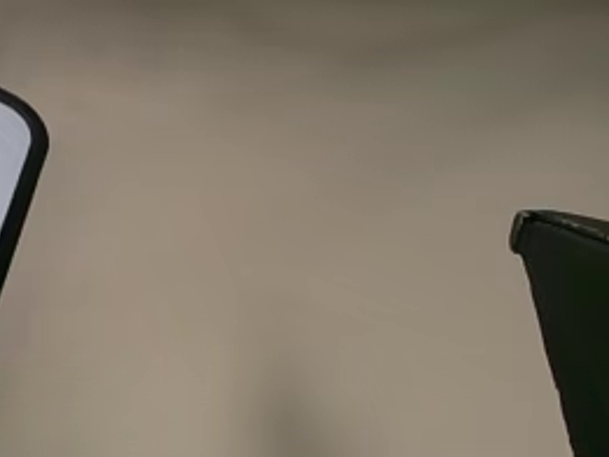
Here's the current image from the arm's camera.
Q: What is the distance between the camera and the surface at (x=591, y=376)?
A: Roughly 9.5 cm.
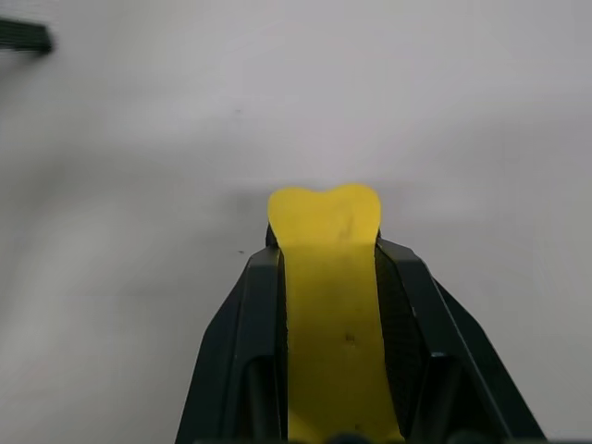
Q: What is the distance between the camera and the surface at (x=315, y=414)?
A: Roughly 7.5 cm.
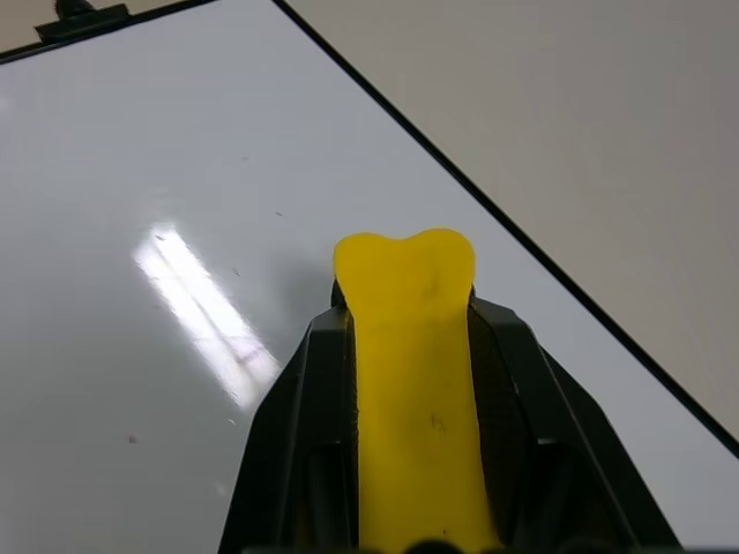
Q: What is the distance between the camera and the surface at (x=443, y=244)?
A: Roughly 10.4 cm.
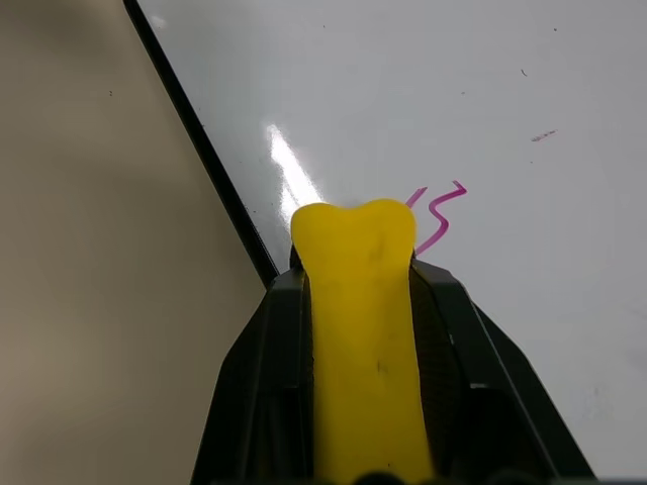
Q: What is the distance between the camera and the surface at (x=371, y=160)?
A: Roughly 13.0 cm.
